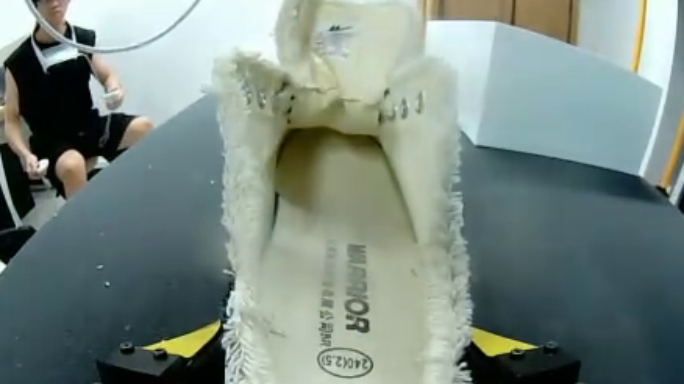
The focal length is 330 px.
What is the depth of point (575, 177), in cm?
30.1
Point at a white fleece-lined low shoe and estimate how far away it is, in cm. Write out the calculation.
Position in the image: (349, 311)
Edge pixels: (229, 249), (463, 241)
Apparent size = sqrt((463 - 229)^2 + (249 - 241)^2) = 234 px
True size ≈ 7.3 cm
Distance from the camera = focal length * true size / apparent size = 330 * 7.3 / 234 = 10.3 cm
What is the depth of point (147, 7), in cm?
123.3
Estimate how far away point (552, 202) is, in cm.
24.5
